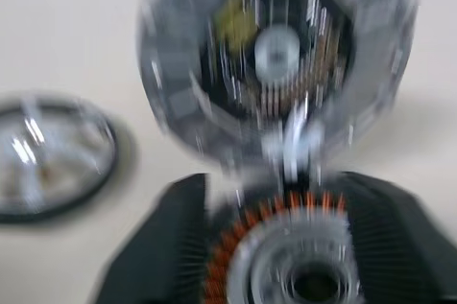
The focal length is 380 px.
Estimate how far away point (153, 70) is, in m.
0.124
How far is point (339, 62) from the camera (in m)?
0.133
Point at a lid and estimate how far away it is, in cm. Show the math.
Position in the image: (277, 24)
Opposite edges: (139, 45), (410, 45)
Apparent size = 410 - 139 = 271 px
Physical size ≈ 9.2 cm
Distance = focal length · physical size / apparent size = 380 · 9.2 / 271 = 12.9 cm
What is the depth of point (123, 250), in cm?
6.8
